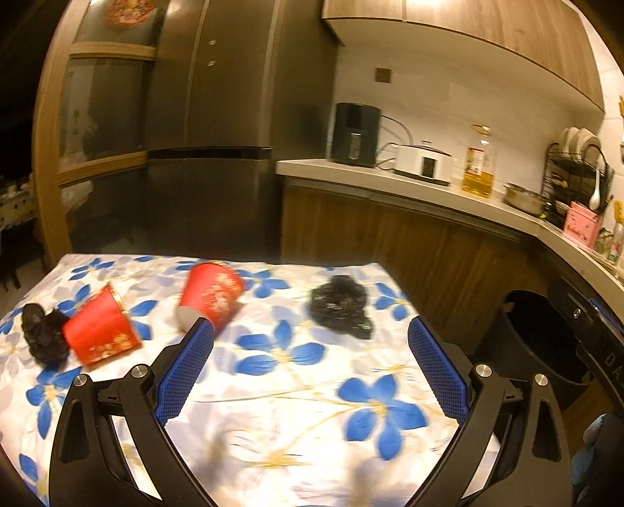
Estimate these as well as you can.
1. Could you check if the surface at (442,360) is closer to the camera than 1.4 inches? (Y/N)
N
2. Could you check if the surface at (258,395) is closer to the camera than 20 inches? (Y/N)
Y
3. Could you check if the surface at (426,397) is closer to the camera than 4 inches? (Y/N)
N
4. Could you check if the surface at (508,322) is closer to the camera than 5.7 inches? (Y/N)
N
5. Could you check if the surface at (248,351) is closer to the camera than 6.5 inches? (Y/N)
N
6. Could you check if the surface at (304,447) is closer to the camera than 3.5 inches? (Y/N)
N
7. Quick one: depth of the surface at (199,186)?
~33.6 inches
8. Can you estimate how far the surface at (248,351) is from the surface at (304,447)?
~4.9 inches
